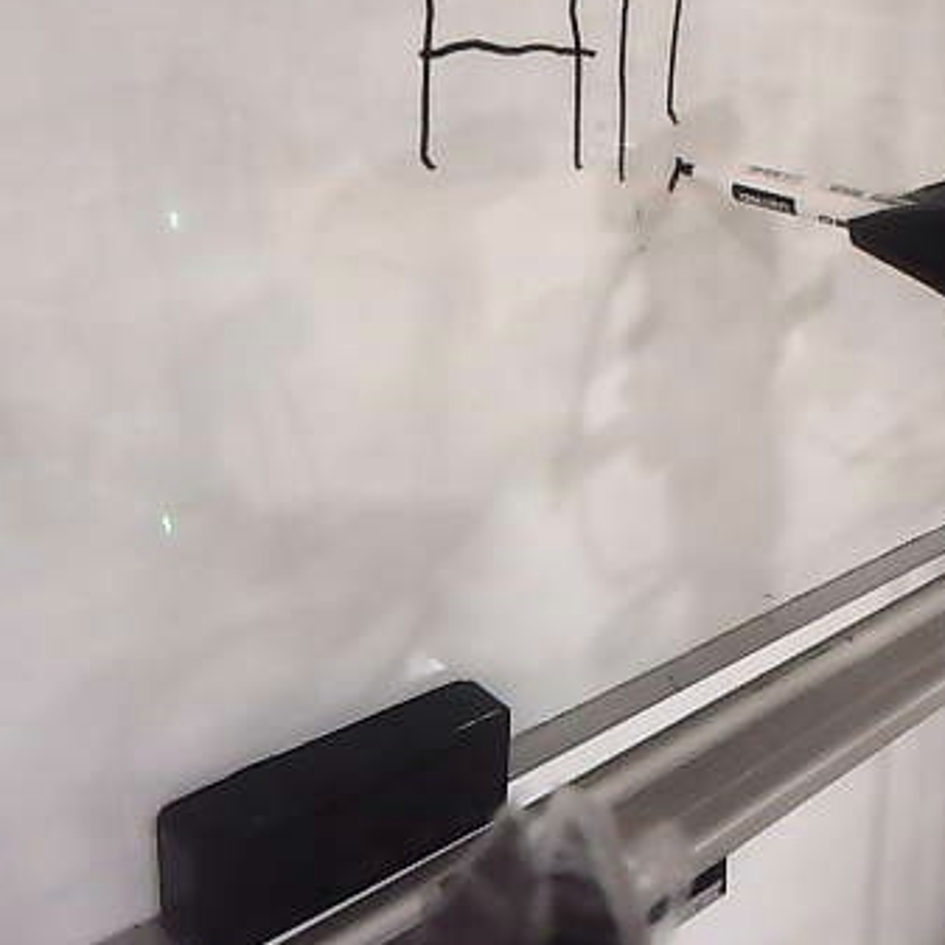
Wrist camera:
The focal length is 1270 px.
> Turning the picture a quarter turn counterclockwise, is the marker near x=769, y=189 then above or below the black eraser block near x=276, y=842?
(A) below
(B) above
(B) above
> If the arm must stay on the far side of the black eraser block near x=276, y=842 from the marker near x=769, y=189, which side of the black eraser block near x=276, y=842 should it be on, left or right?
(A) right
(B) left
(B) left
